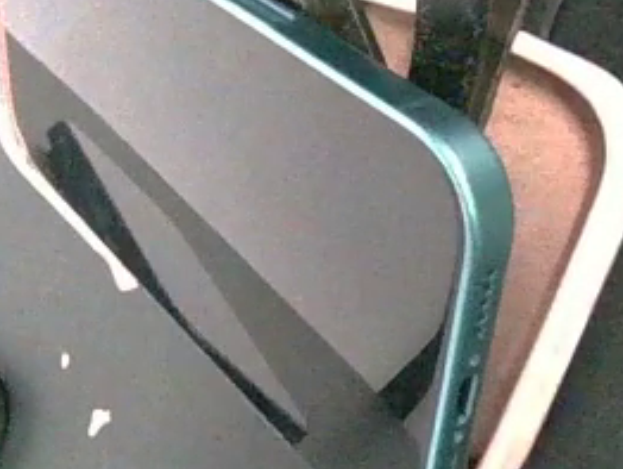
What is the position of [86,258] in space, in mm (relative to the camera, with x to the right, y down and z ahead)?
(-51, 5, 220)

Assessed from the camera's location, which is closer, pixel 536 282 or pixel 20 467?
pixel 536 282

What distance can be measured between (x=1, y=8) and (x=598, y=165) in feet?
0.437

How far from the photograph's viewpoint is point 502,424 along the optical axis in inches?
5.51

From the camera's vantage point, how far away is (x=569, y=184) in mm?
127

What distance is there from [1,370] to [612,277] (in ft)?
0.486

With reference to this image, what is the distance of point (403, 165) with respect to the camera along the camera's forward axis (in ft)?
0.352

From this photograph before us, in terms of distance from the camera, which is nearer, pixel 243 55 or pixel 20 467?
pixel 243 55

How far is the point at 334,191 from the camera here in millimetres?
120

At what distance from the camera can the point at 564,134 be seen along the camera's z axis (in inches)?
4.95

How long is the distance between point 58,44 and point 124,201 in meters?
0.032

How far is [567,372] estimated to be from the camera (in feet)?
0.496

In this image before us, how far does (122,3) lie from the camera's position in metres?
0.153

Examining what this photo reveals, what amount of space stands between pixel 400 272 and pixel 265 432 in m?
0.079

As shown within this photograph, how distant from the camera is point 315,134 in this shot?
0.119 meters

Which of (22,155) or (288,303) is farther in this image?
(22,155)

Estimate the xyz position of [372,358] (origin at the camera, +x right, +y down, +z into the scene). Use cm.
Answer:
(0.8, 1.7, 12.6)

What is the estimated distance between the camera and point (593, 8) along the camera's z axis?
0.526 feet

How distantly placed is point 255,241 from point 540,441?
2.27 inches

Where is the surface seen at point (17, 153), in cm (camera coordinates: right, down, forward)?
(-6.6, -1.8, 21.9)
